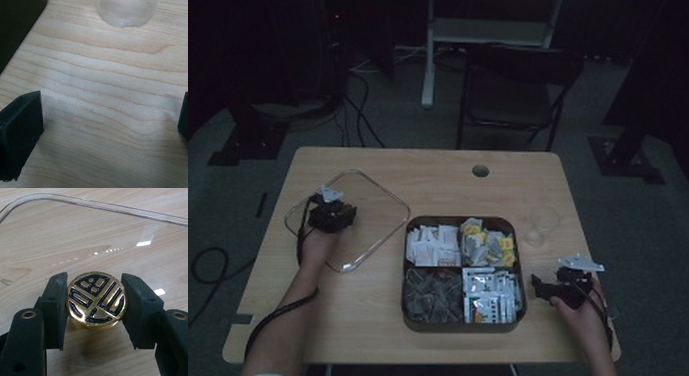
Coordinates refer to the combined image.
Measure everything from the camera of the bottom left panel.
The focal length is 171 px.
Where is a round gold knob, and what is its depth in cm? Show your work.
Location: (96, 300)
Endpoints: (67, 300), (127, 300)
Size in pixels = 127 − 67 = 60 px
Actual size ≈ 2.6 cm
Distance = focal length × actual size ÷ size in pixels = 171 × 2.6 ÷ 60 = 7.4 cm
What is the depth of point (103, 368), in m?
0.10
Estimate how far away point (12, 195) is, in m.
0.20
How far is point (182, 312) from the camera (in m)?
0.07
